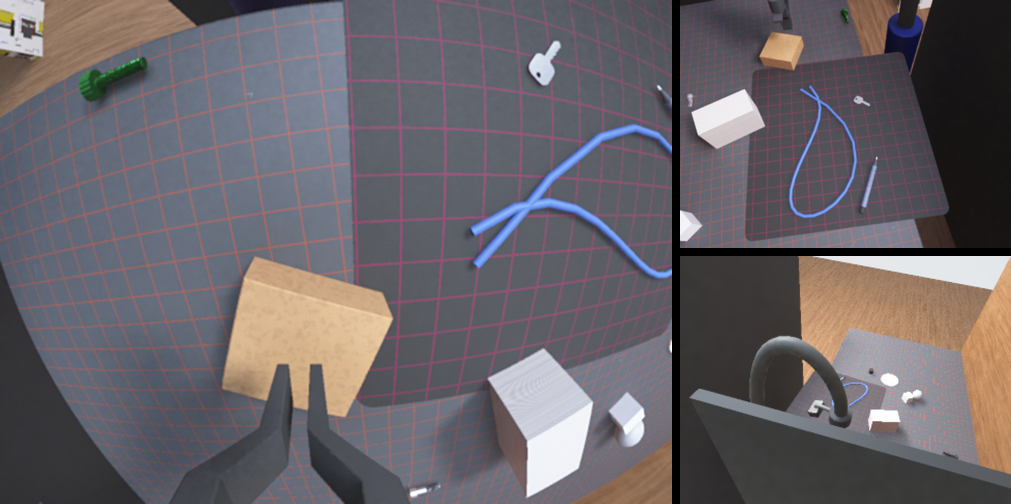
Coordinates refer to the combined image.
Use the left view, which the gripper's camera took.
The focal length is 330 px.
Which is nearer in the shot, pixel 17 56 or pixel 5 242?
pixel 5 242

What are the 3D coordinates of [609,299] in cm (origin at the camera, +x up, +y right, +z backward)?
(-4.1, 24.3, -22.0)

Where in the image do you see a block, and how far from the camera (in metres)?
(539, 420), 0.176 metres

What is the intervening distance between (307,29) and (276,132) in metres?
0.061

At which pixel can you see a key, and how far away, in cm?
(543, 65), 15.7 cm

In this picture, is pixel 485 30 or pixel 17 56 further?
pixel 17 56

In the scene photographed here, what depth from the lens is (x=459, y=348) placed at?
22.2 centimetres

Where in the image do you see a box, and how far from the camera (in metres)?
[303,334], 0.171 metres

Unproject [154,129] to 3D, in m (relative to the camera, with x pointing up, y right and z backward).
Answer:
(0.071, -0.106, -0.163)

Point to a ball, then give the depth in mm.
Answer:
[629,435], 259 mm

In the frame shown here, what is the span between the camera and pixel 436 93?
0.166m

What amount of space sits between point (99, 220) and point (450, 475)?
39.4 centimetres

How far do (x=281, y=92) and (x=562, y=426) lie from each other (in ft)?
0.905

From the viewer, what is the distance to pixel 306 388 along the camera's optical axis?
18.4 cm

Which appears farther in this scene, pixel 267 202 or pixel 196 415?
pixel 196 415

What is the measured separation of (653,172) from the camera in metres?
0.185

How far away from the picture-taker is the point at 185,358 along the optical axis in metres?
0.213

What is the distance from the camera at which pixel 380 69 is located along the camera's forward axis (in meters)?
0.160

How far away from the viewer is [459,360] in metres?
0.225

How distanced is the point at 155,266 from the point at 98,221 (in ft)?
0.168

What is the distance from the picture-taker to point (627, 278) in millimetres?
216

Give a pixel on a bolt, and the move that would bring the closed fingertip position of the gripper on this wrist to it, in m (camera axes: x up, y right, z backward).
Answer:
(98, 81), offset (0.147, -0.125, -0.026)
